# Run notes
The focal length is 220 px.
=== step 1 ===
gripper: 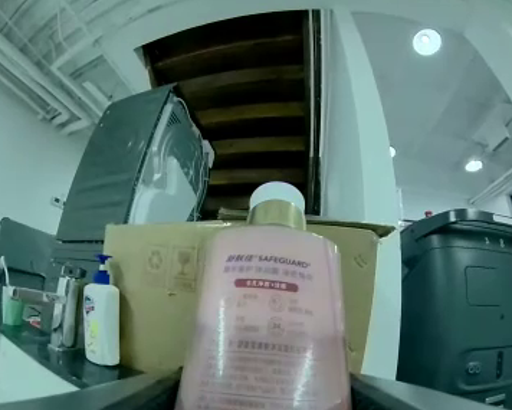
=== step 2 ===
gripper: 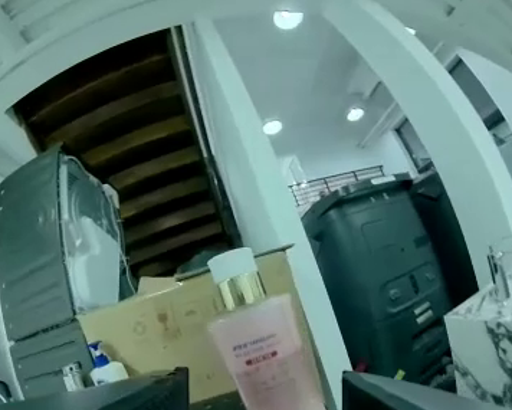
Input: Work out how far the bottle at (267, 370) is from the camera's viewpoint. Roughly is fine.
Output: 123 mm
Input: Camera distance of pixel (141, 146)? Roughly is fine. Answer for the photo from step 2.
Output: 1709 mm
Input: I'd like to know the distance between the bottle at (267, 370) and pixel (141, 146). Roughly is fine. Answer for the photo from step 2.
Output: 1940 mm
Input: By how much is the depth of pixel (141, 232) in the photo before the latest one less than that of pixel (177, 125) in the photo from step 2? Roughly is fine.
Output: 1383 mm
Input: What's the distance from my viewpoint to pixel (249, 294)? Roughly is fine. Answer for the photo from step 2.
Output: 149 mm
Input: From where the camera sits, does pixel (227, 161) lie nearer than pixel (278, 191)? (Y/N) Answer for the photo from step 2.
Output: N
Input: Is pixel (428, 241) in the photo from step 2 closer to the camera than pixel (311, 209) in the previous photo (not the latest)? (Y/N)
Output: Y
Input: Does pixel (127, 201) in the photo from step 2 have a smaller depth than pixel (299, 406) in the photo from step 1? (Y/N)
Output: N
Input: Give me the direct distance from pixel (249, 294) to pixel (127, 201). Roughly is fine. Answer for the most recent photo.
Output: 2195 mm
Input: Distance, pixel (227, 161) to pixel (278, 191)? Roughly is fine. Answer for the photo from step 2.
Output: 809 mm
